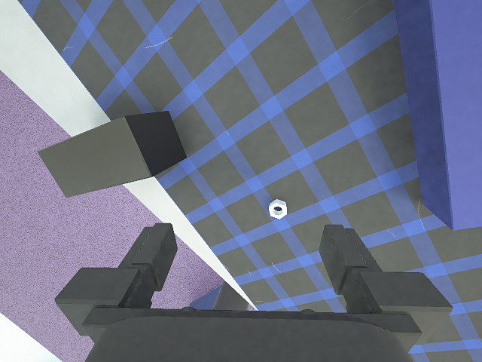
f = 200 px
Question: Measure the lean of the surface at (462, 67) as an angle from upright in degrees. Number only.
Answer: 90

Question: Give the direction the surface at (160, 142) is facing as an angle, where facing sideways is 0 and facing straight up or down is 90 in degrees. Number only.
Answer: 0

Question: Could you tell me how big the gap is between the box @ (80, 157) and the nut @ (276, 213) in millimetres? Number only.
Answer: 79

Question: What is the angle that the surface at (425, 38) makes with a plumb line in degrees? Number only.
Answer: 0

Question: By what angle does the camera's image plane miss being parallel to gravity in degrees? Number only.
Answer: 63

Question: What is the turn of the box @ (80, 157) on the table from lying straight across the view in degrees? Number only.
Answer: 17

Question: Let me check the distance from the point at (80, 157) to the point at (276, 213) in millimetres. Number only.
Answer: 146

